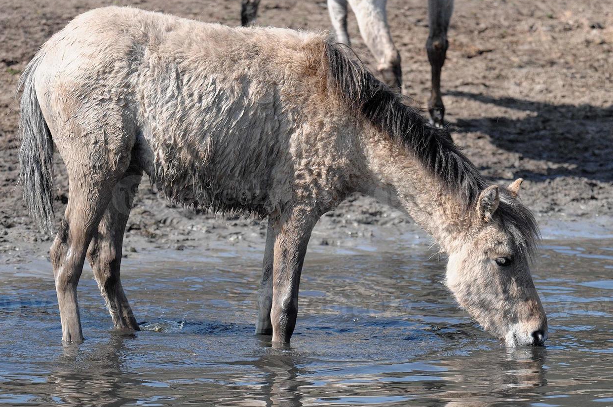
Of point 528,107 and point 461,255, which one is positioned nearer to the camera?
point 461,255

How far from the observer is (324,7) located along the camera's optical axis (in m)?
25.3

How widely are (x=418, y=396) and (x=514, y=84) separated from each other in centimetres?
1423

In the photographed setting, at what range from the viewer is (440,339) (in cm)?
1183

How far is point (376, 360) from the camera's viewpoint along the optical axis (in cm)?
1076

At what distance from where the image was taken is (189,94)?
10703mm

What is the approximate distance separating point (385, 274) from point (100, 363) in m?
5.14

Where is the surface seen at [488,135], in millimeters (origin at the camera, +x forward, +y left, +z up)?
(20824, -2022, 755)

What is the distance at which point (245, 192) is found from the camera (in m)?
11.0

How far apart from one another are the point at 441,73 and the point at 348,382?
1326cm

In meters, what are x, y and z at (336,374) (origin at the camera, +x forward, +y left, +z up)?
(10.18, -0.16, -0.93)

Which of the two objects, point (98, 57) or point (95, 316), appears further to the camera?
point (95, 316)

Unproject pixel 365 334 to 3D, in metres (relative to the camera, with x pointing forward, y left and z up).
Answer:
(12.12, -0.38, -0.84)

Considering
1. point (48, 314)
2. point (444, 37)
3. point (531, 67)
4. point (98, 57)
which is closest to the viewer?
point (98, 57)

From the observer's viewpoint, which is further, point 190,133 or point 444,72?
point 444,72

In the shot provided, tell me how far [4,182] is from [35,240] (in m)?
1.63

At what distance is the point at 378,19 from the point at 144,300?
18.9 ft

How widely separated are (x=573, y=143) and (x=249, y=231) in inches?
213

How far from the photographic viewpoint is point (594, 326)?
1236 centimetres

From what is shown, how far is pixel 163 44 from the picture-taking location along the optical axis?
426 inches

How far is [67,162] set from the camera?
11.0 meters

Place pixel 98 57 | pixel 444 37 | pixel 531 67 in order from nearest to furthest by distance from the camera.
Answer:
pixel 98 57 → pixel 444 37 → pixel 531 67

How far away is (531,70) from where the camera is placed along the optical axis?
23738 mm
